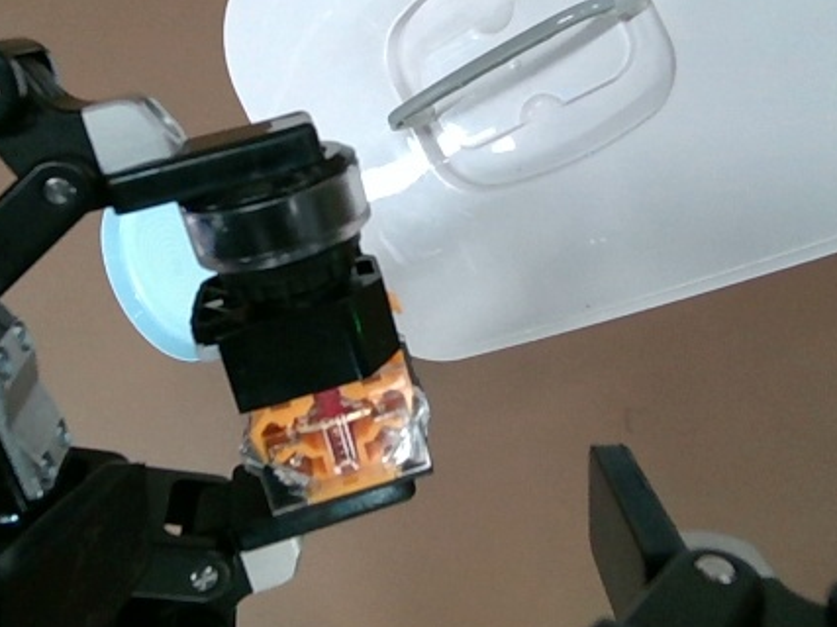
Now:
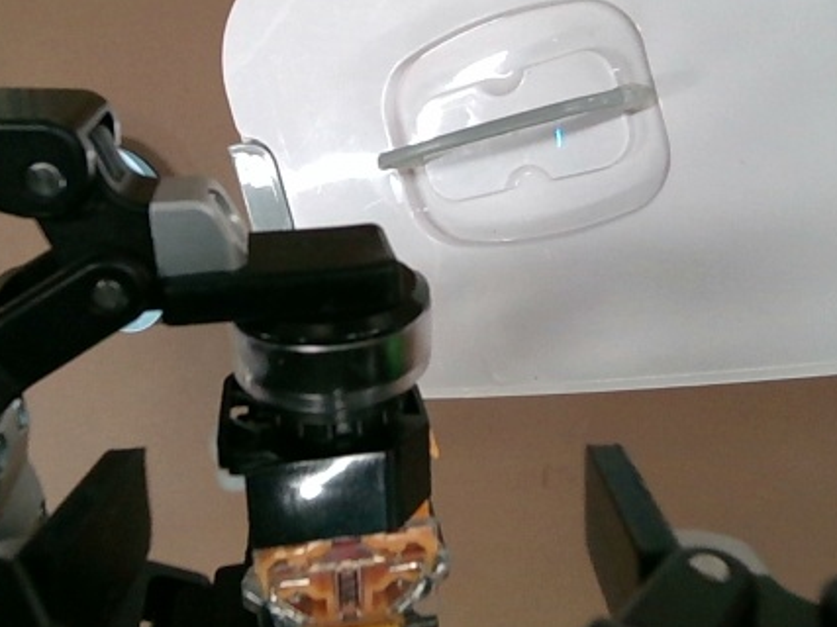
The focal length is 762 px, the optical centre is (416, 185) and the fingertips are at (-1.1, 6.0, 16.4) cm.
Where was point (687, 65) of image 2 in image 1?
out of view
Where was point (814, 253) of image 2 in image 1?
[835, 118]
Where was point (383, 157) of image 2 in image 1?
[392, 116]
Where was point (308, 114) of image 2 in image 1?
[318, 96]
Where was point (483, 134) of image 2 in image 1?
[481, 67]
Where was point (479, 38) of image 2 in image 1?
out of view
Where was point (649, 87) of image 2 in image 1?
out of view
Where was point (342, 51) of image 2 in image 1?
[337, 26]
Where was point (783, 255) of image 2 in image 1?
[804, 128]
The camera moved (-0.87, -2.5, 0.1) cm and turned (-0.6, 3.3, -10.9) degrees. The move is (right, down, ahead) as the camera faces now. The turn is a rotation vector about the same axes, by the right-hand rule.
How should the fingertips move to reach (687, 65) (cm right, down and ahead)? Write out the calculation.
Same point in image 1: out of view, so can't triangulate
Depth: about 28.4 cm
Right of the camera = (x - centre x) * depth / focal length = (687 - 416) * 28.4 / 762 = 10.1 cm
Down from the camera = (y - centre y) * depth / focal length = (65 - 185) * 28.4 / 762 = -4.5 cm
Offset = (right, down, depth) - fingertips = (10.1, -4.5, 28.4) - (-1.1, 6.0, 16.4) = (11.2, -10.5, 12.0) cm
Between the fingers? no
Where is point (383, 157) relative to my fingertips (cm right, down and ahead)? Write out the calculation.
Same point in image 1: (392, 116)
Lens distortion: small
Corrected for the turn = (392, 116) rotated by (0.6, -3.3, 10.9) degrees = (362, 100)
Shift in y = 100 - 157 = -57 px
Pixels from centre = 100 - 185 = -85 px
Depth = (focal length * move down - pixels from centre * move ahead) / shift = (762 * (-2.5) - (-85) * 0.1) / (-57) = (-1905 - (-8.5)) / (-57) = -1896.5 / (-57) = 33.3 cm
Right of the camera = (x - centre x) * depth / focal length = (383 - 416) * 33.3 / 762 = -1.4 cm
Down from the camera = (y - centre y) * depth / focal length = (157 - 185) * 33.3 / 762 = -1.2 cm
Offset = (right, down, depth) - fingertips = (-1.4, -1.2, 33.3) - (-1.1, 6.0, 16.4) = (-0.3, -7.2, 16.9) cm
Between the fingers? no
